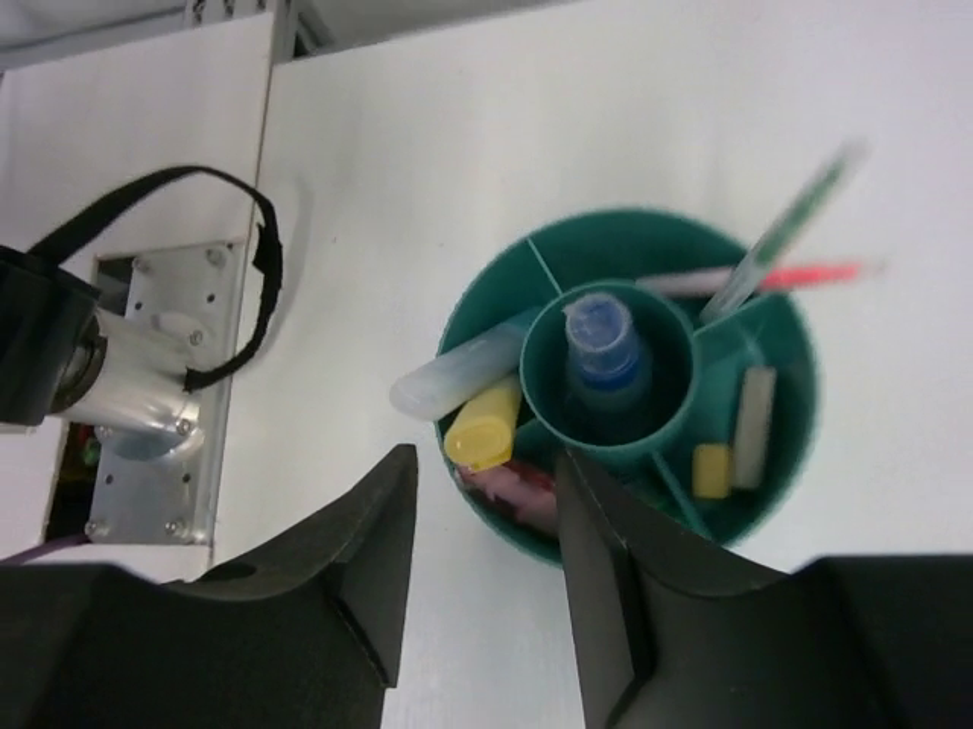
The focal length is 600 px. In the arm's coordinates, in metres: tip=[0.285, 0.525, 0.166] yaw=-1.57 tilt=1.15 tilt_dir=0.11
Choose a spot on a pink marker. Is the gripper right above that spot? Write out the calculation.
Pink marker: at (519, 488)
Spot straight below the gripper: (545, 490)
Error right in the image: about -0.010 m
Error up in the image: about 0.000 m
Image right, in the arm's axes = (cos(yaw), sin(yaw)) = (cos(-1.57), sin(-1.57)) = (0.001, -1.000)
Image up, in the arm's axes = (-sin(yaw), cos(yaw)) = (1.000, 0.001)
Move = error right * image right + error up * image up = -0.010 * (0.001, -1.000) + 0.000 * (1.000, 0.001) = (0.000, 0.010) m
Target = tip + move = (0.285, 0.525) + (0.000, 0.010) = (0.285, 0.535) m
Length of the move = sqrt(0.000^2 + 0.010^2) = 0.010 m
Lined up (within 0.02 m)? 0.010 < 0.02, so yes
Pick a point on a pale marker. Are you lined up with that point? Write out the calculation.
Pale marker: at (456, 372)
Spot straight below the gripper: (545, 490)
Error right in the image: about -0.031 m
Error up in the image: about 0.045 m
Image right, in the arm's axes = (cos(yaw), sin(yaw)) = (cos(-1.57), sin(-1.57)) = (0.001, -1.000)
Image up, in the arm's axes = (-sin(yaw), cos(yaw)) = (1.000, 0.001)
Move = error right * image right + error up * image up = -0.031 * (0.001, -1.000) + 0.045 * (1.000, 0.001) = (0.045, 0.031) m
Target = tip + move = (0.285, 0.525) + (0.045, 0.031) = (0.330, 0.556) m
Length of the move = sqrt(0.045^2 + 0.031^2) = 0.055 m
Lined up (within 0.02 m)? 0.055 >= 0.02, so no
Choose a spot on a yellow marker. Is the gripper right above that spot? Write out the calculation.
Yellow marker: at (484, 426)
Spot straight below the gripper: (545, 490)
Error right in the image: about -0.016 m
Error up in the image: about 0.020 m
Image right, in the arm's axes = (cos(yaw), sin(yaw)) = (cos(-1.57), sin(-1.57)) = (0.001, -1.000)
Image up, in the arm's axes = (-sin(yaw), cos(yaw)) = (1.000, 0.001)
Move = error right * image right + error up * image up = -0.016 * (0.001, -1.000) + 0.020 * (1.000, 0.001) = (0.020, 0.016) m
Target = tip + move = (0.285, 0.525) + (0.020, 0.016) = (0.305, 0.541) m
Length of the move = sqrt(0.020^2 + 0.016^2) = 0.026 m
Lined up (within 0.02 m)? 0.026 >= 0.02, so no
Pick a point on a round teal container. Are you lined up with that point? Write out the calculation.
Round teal container: at (640, 227)
Spot straight below the gripper: (545, 490)
Error right in the image: about 0.045 m
Error up in the image: about 0.113 m
Image right, in the arm's axes = (cos(yaw), sin(yaw)) = (cos(-1.57), sin(-1.57)) = (0.001, -1.000)
Image up, in the arm's axes = (-sin(yaw), cos(yaw)) = (1.000, 0.001)
Move = error right * image right + error up * image up = 0.045 * (0.001, -1.000) + 0.113 * (1.000, 0.001) = (0.113, -0.045) m
Target = tip + move = (0.285, 0.525) + (0.113, -0.045) = (0.398, 0.480) m
Length of the move = sqrt(0.113^2 + (-0.045)^2) = 0.122 m
Lined up (within 0.02 m)? 0.122 >= 0.02, so no
